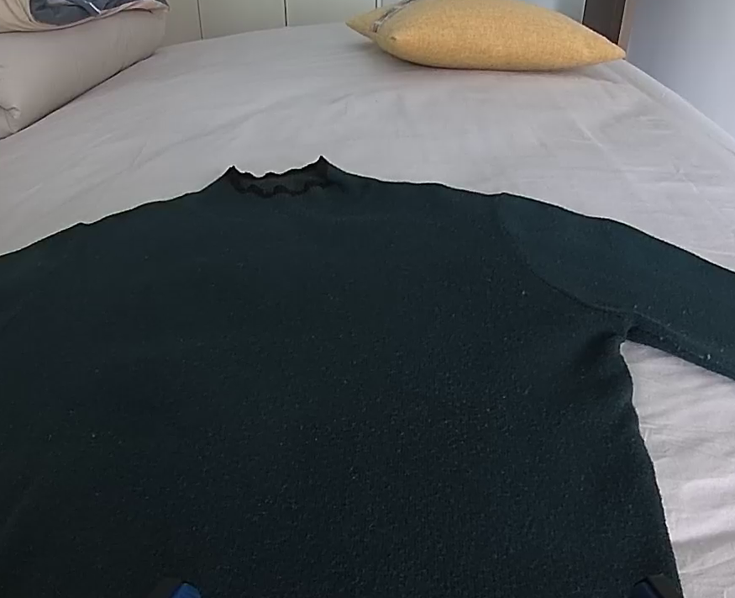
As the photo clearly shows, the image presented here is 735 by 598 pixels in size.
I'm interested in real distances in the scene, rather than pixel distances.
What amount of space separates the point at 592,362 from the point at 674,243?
0.188 m

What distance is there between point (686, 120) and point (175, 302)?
2.327 feet

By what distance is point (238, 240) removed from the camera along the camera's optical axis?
383mm

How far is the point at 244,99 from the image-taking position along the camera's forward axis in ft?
2.397

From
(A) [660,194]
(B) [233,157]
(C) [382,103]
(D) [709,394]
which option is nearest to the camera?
(D) [709,394]

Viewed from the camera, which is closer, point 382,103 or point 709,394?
point 709,394

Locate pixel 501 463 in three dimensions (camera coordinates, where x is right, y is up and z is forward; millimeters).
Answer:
(61, -73, 220)

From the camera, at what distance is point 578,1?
114.25 inches

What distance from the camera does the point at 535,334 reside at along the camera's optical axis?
0.281 meters

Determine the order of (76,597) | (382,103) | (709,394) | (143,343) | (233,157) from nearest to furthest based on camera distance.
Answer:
(76,597), (709,394), (143,343), (233,157), (382,103)

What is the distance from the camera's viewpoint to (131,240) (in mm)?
407

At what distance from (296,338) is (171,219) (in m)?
0.213

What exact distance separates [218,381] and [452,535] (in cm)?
15.0

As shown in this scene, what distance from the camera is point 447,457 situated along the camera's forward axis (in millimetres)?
225

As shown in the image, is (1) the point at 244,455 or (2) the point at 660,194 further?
(2) the point at 660,194

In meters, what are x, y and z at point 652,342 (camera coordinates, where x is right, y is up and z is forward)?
(0.173, -0.019, 0.282)

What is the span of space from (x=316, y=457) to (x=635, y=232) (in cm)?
31.2

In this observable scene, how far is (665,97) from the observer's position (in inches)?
28.07

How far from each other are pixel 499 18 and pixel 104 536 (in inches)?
35.42

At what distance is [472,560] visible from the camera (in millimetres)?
187

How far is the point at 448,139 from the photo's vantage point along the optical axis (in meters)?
0.539

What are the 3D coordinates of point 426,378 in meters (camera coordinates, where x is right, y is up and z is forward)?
(0.030, -0.041, 0.263)

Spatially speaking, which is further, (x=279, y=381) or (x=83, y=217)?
(x=83, y=217)
